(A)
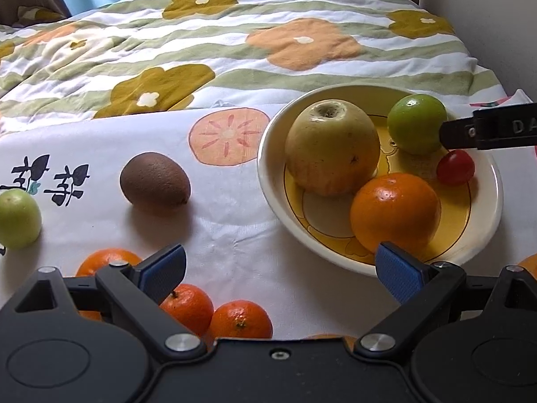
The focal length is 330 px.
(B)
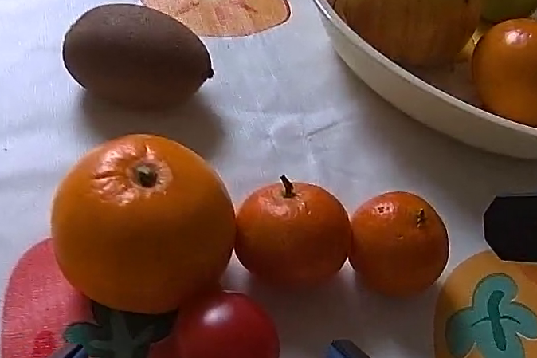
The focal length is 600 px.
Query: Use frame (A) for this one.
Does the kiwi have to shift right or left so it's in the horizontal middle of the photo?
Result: Right
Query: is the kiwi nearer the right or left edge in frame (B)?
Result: Left
